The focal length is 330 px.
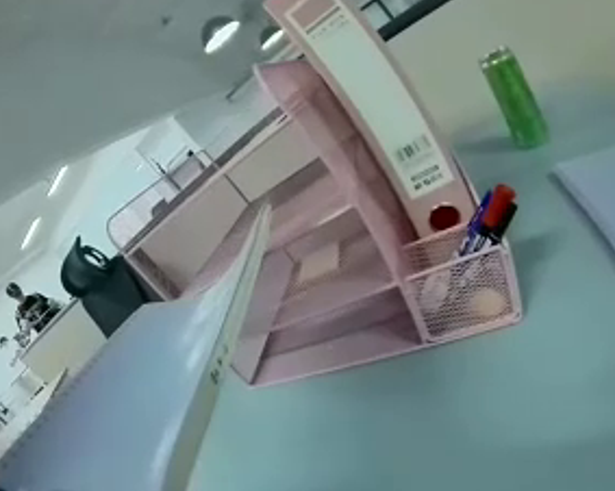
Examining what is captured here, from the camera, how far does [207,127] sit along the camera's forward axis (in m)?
5.778

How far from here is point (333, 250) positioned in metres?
0.622

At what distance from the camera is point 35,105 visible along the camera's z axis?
253.3 cm

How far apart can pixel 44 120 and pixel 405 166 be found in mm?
3663

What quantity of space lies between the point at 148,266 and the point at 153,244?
9.3cm

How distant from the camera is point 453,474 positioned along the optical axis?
0.682ft

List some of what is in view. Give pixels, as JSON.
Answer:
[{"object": "cover", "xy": [190, 429]}]

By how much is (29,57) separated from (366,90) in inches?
156.01

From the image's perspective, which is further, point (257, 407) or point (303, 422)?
point (257, 407)

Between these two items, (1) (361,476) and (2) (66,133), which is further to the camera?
(2) (66,133)

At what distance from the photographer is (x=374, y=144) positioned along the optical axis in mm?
316

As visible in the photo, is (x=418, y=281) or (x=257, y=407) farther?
(x=257, y=407)

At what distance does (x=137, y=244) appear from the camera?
1.044 metres

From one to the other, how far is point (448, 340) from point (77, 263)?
1055 millimetres

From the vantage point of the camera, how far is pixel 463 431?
235mm

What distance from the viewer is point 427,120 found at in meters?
0.299

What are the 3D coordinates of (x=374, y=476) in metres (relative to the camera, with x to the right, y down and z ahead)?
(0.067, 0.175, 0.232)

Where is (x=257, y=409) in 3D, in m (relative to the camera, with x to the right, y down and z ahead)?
(-0.050, 0.195, 0.365)
